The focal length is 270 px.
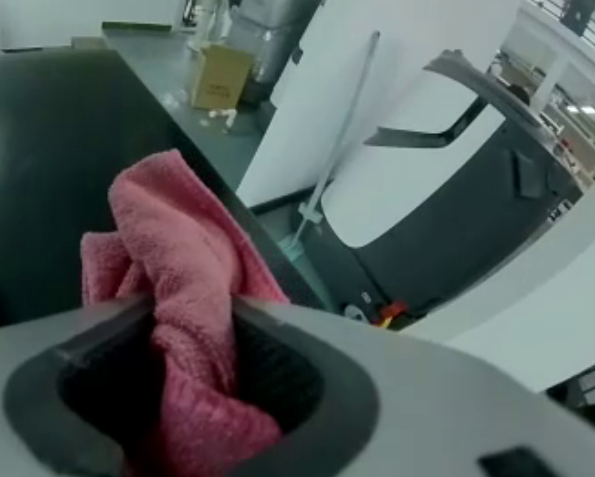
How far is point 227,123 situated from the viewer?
74.00 inches

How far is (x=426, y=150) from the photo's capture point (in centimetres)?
101.3

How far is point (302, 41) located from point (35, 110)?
1844mm

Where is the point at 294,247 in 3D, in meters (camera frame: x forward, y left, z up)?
(1.503, 0.013, -0.048)

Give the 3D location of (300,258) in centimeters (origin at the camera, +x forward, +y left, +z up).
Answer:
(148.1, -1.5, -10.2)

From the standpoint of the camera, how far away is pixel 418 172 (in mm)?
1053

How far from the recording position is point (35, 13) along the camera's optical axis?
1240mm

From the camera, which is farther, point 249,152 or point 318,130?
point 249,152

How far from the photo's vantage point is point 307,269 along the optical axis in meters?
1.47

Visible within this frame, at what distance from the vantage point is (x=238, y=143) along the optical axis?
1802 mm

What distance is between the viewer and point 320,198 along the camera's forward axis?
4.598 ft

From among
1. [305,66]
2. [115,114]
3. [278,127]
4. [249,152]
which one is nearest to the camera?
[115,114]

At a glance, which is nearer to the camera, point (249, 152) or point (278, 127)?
point (278, 127)

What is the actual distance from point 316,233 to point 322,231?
38mm

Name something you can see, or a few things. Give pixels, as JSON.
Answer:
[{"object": "cloth", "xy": [177, 247]}]

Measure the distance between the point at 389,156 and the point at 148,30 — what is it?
3.25 metres

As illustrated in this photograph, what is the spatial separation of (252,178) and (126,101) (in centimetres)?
110.0

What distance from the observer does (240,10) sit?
1763 mm
